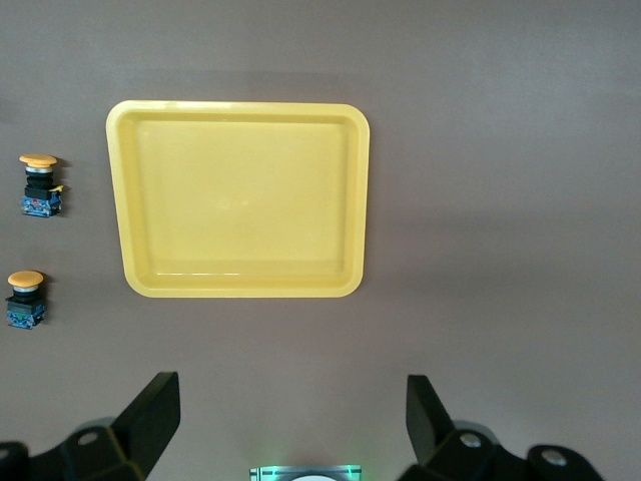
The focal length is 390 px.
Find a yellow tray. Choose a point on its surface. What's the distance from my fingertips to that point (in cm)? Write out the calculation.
Where the fingertips would meet: pixel (297, 383), depth ≈ 16.4 cm
Yellow tray: pixel (241, 195), depth ≈ 54.1 cm
Forward = object depth - fingertip depth = 54.1 - 16.4 = 37.7 cm
Right of the fingertips ≈ -10.2 cm
Down from the fingertips ≈ -12.4 cm
Total distance = √(forward² + right² + down²) = √(37.7² + (-10.2)² + (-12.4)²) = 41.0 cm
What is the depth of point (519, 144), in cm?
54.0
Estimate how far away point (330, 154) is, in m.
0.532
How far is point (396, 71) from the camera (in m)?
0.506
